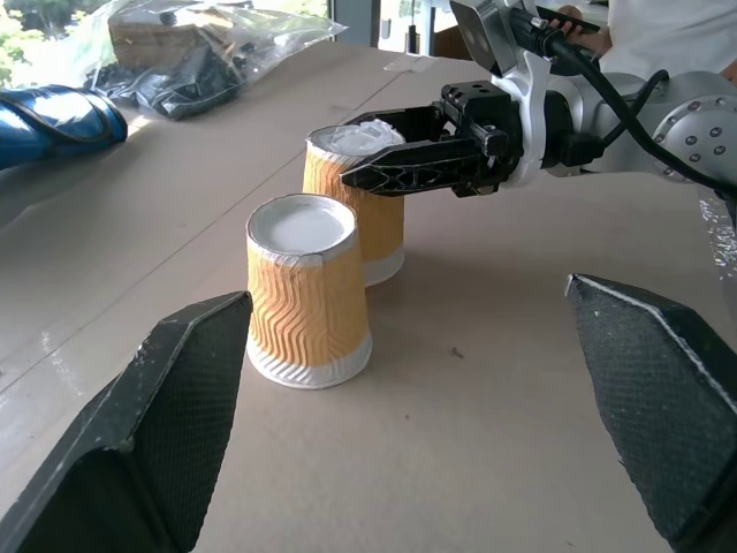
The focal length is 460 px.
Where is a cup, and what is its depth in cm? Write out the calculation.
Pixel: (308, 336)
Endpoints: (309, 195), (309, 387)
Size in pixels = 387 - 195 = 192 px
Actual size ~ 10.3 cm
Distance from the camera = focal length * actual size / size in pixels = 460 * 10.3 / 192 = 24.7 cm
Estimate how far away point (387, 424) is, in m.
0.231
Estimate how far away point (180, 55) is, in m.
0.537
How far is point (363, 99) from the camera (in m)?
0.573
